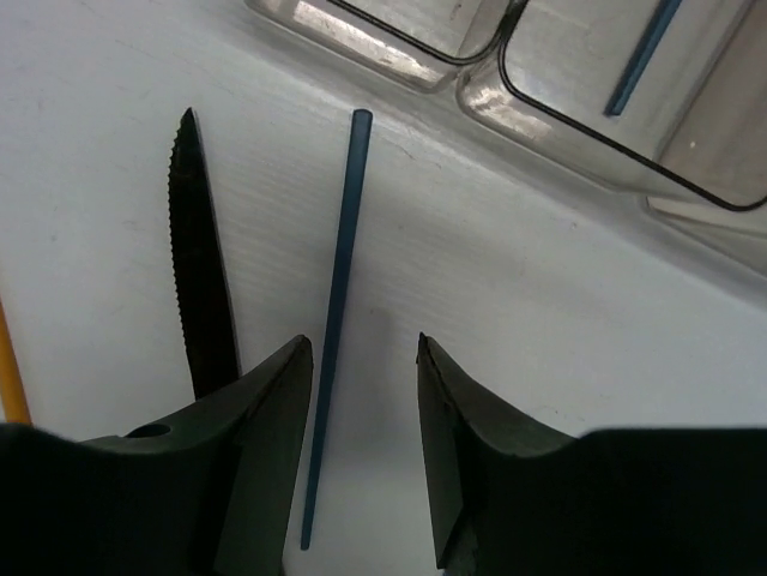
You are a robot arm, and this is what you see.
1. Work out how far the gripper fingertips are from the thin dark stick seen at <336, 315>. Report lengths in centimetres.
Estimated at 3.6 cm.
